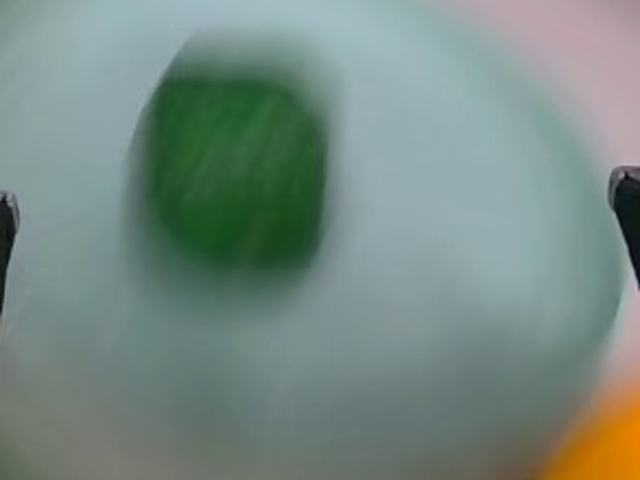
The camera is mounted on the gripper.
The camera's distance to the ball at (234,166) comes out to 0.204 m.
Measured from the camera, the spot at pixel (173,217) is 0.209 m away.
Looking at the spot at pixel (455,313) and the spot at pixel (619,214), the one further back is the spot at pixel (455,313).
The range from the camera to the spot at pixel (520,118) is 0.279 m.
